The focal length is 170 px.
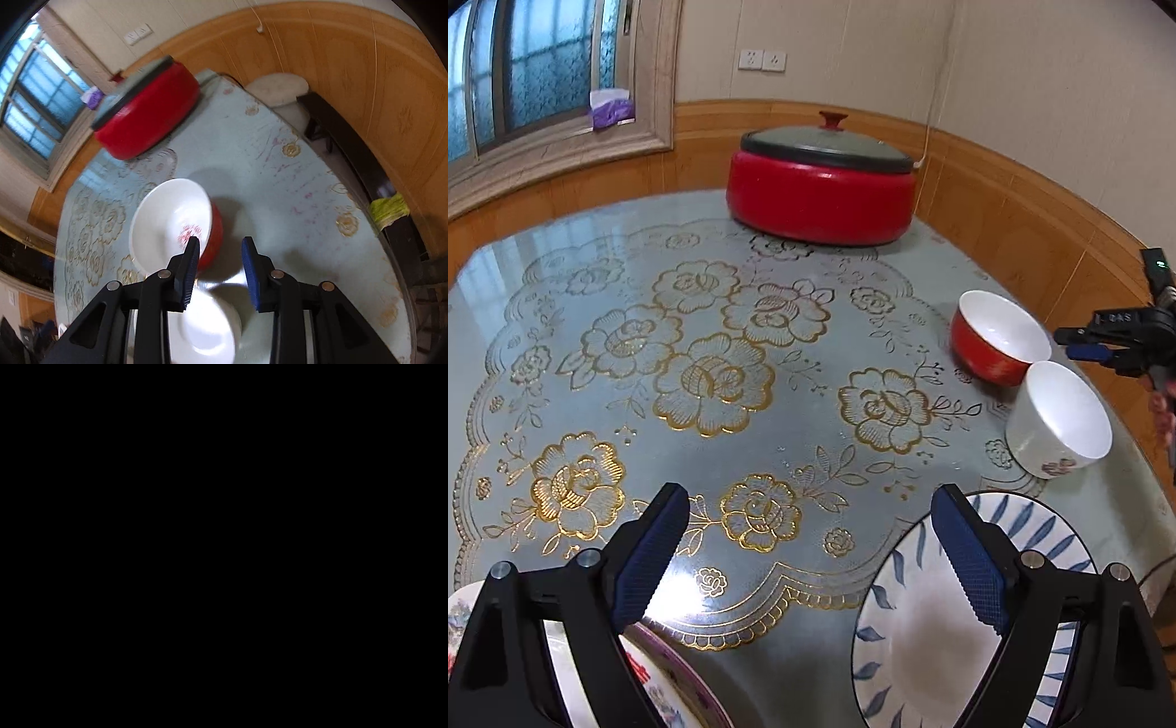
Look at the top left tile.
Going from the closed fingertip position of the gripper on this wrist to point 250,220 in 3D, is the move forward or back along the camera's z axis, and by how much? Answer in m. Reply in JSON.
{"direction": "forward", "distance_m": 0.054}

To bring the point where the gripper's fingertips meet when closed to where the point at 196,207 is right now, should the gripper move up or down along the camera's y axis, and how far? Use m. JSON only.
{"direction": "up", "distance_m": 0.023}

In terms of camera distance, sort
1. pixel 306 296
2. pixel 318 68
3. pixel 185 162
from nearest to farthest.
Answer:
pixel 306 296 → pixel 185 162 → pixel 318 68

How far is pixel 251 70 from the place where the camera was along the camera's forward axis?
100.1 centimetres

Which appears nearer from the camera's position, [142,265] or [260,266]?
[260,266]

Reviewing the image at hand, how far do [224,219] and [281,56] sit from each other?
1315mm

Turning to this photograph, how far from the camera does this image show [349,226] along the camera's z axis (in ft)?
0.427

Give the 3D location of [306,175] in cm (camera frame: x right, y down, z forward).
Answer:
(9.6, -2.2, 17.6)

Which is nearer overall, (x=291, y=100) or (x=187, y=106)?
(x=187, y=106)

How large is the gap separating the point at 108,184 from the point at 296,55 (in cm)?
120.9

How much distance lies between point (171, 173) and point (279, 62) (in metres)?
1.303

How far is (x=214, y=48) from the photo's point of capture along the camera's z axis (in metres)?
0.814

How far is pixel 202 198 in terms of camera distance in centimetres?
16.5

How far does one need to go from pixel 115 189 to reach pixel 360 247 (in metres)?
0.437

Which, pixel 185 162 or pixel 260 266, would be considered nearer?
pixel 260 266

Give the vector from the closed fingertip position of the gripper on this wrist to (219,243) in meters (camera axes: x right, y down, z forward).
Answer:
(-0.002, 0.012, 0.037)

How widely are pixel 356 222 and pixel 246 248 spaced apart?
4.70 inches

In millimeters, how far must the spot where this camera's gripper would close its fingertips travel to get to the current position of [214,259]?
61

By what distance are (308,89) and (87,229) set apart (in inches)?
48.12

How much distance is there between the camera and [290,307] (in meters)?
0.053

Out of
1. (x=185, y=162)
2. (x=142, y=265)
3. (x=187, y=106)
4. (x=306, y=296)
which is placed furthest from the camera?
(x=187, y=106)

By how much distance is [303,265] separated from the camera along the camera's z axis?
0.450 ft

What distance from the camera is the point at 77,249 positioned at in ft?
1.093

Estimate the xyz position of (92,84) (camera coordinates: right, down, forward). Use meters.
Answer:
(-0.895, -0.767, 0.754)

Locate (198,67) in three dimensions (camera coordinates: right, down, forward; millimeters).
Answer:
(-145, -838, 898)

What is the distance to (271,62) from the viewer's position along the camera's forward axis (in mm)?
963

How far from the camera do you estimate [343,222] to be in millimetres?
135
